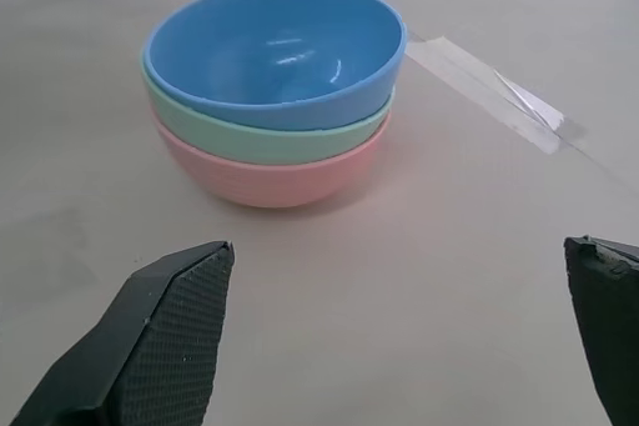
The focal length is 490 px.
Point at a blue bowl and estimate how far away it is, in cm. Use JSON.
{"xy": [282, 55], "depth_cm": 31.4}
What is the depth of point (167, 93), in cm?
22.0
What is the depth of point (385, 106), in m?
0.25
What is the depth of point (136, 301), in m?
0.07
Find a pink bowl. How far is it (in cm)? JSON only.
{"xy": [275, 186], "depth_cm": 24.1}
